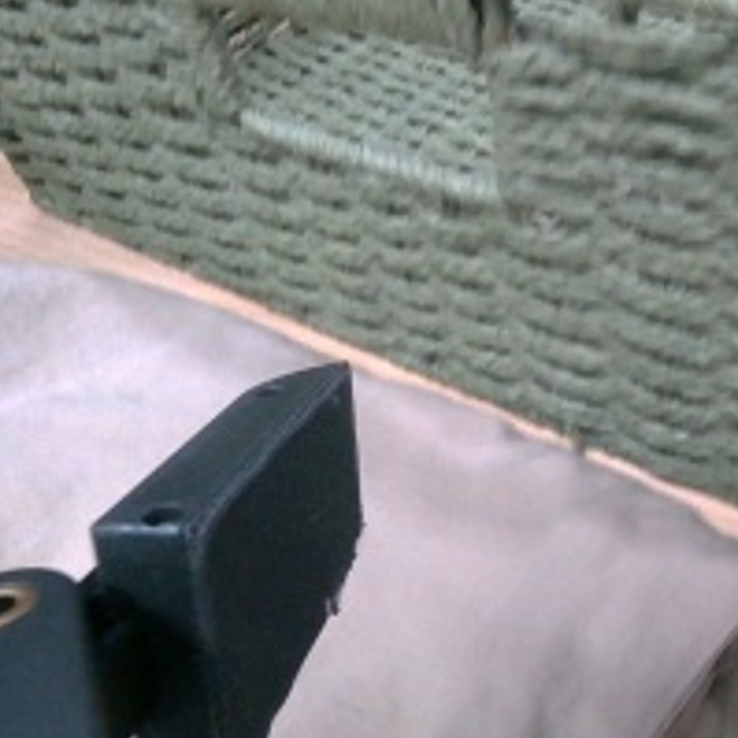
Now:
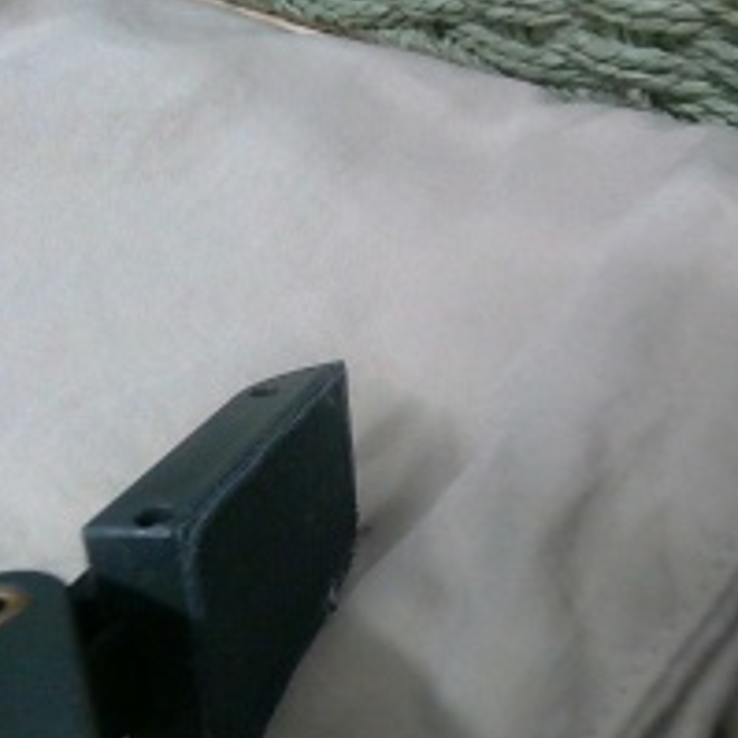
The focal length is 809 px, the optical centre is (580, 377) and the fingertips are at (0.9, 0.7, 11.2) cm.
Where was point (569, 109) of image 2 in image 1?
[523, 447]
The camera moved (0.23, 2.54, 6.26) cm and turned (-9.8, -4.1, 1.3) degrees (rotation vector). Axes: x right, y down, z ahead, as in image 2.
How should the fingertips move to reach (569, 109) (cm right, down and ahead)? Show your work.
Same point in image 1: (523, 447)
Lens distortion: small
With the camera's turn undone = (523, 447) rotated by (9.8, 4.1, -1.3) degrees = (581, 309)
Shift in y = 309 - 109 = 200 px
Pixels from centre = 309 - 377 = -68 px
Depth = (focal length · move down - pixels from centre · move ahead) / shift = (809 · 2.54 - (-68) · 6.26) / 200 = (2054.86 - (-425.68)) / 200 = 2480.54 / 200 = 12.4 cm
Right of the camera = (x - centre x) · depth / focal length = (569 - 580) · 12.4 / 809 = -0.2 cm
Down from the camera = (y - centre y) · depth / focal length = (109 - 377) · 12.4 / 809 = -4.1 cm
From the fingertips = (right, down, depth) - fingertips = (-0.2, -4.1, 12.4) - (0.9, 0.7, 11.2) = (-1.1, -4.8, 1.2) cm
Between the fingers? no
